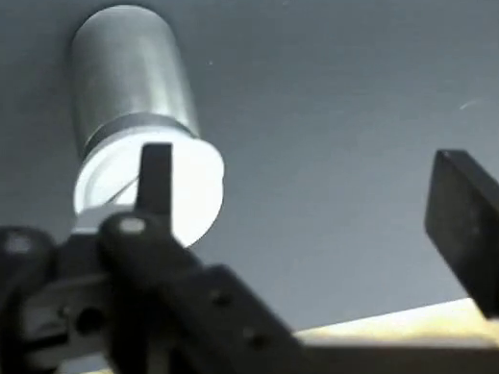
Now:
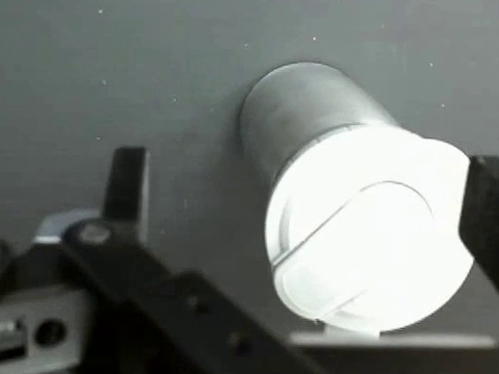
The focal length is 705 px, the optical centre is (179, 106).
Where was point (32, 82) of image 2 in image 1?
out of view
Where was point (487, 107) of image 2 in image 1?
[273, 38]
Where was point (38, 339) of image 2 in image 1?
on the gripper
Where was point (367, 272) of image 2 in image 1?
hidden
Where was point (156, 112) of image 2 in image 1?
out of view
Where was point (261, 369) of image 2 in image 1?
on the gripper
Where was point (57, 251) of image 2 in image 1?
on the gripper
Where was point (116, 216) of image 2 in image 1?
on the gripper
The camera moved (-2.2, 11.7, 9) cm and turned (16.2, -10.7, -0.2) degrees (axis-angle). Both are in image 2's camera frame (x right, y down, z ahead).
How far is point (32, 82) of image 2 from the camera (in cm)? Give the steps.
In image 1: out of view, so can't triangulate
Depth by eye ~ 52.7 cm
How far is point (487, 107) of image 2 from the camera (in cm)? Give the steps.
In image 1: (273, 38)
Lens distortion: small
Corrected for the turn = (273, 38) rotated by (-16.2, 10.7, 0.2) degrees = (415, 242)
Parallax in y = 242 - 107 = 135 px
Pixels from centre = 242 - 106 = 136 px
Depth = (focal length * move down - pixels from centre * move ahead) / parallax = (705 * 11.7 - 136 * 9) / 135 = (8248.5 - 1224) / 135 = 7024.5 / 135 = 52.0 cm
